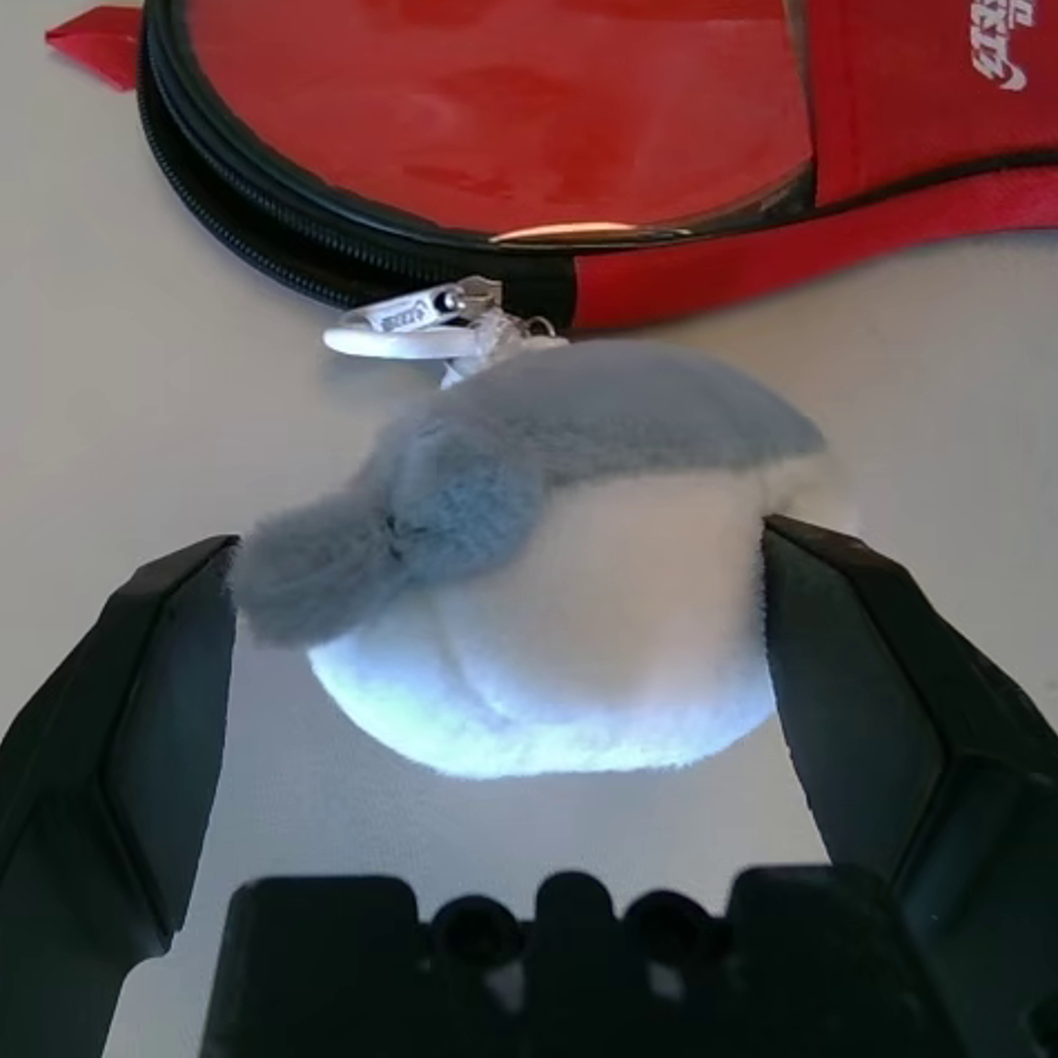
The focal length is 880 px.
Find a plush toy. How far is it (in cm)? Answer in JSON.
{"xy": [526, 591], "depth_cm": 11.4}
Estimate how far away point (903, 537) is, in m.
0.180
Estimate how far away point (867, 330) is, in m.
0.195
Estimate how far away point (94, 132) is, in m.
0.213
